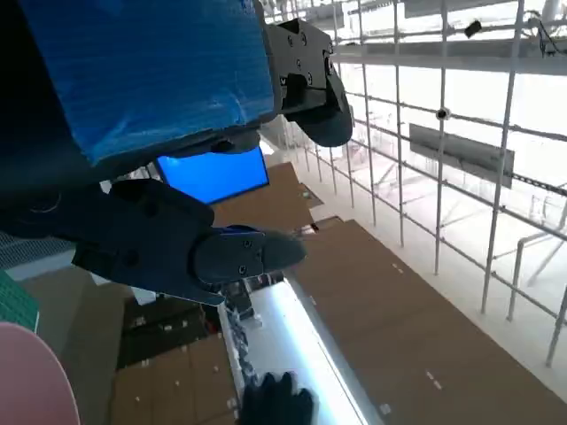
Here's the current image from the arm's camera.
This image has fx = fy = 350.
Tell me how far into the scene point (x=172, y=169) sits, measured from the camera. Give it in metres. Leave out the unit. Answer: 1.063
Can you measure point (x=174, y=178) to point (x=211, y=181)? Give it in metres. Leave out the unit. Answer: 0.118
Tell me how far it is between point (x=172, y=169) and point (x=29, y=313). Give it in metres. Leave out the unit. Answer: 0.635
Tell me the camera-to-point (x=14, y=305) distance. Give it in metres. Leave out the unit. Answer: 0.469
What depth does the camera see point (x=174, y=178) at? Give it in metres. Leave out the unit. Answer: 1.083
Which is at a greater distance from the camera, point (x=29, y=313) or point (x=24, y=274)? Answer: point (x=24, y=274)
